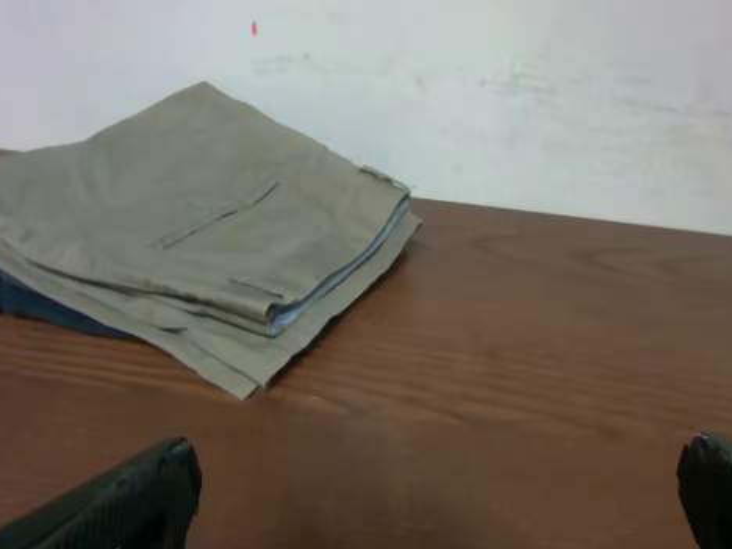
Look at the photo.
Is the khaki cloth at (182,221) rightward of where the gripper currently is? nope
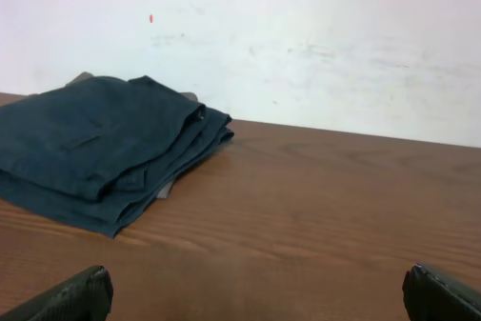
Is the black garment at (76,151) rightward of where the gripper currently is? nope
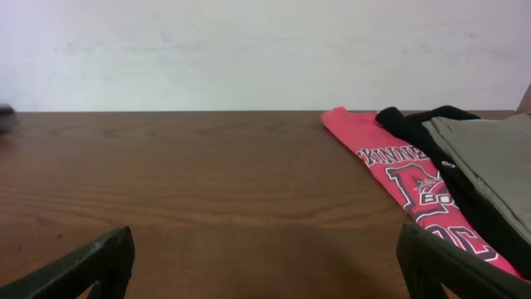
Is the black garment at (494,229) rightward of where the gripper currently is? yep
